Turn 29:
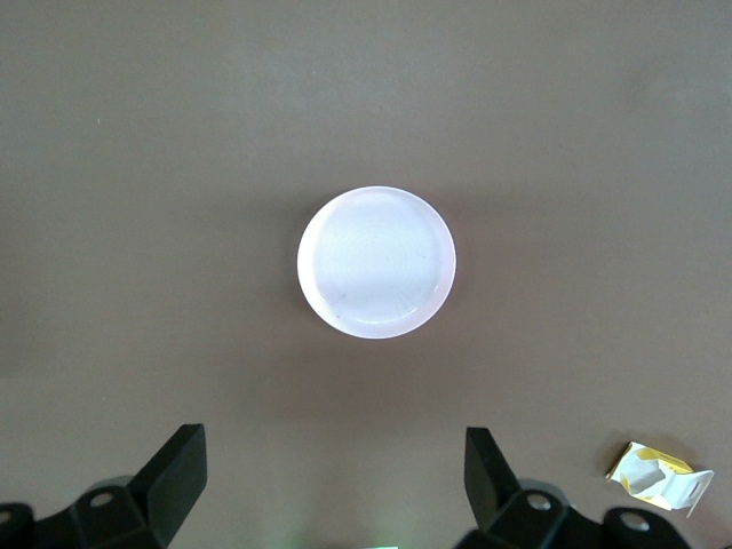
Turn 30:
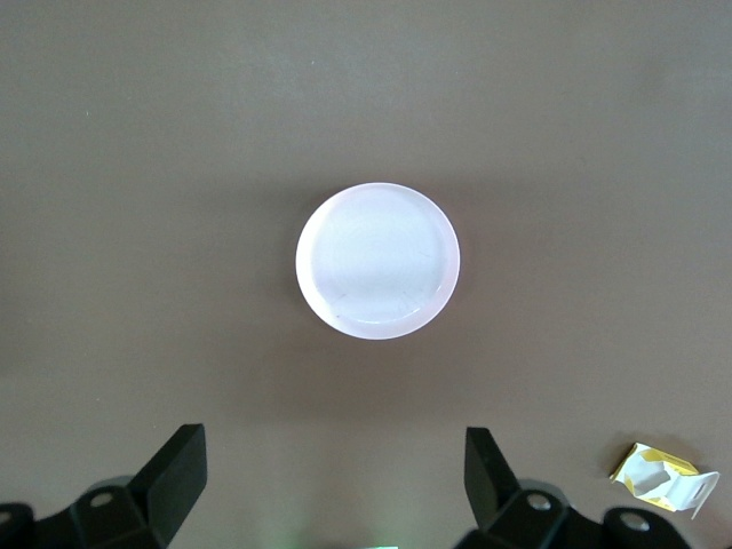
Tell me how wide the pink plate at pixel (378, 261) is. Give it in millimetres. 187mm
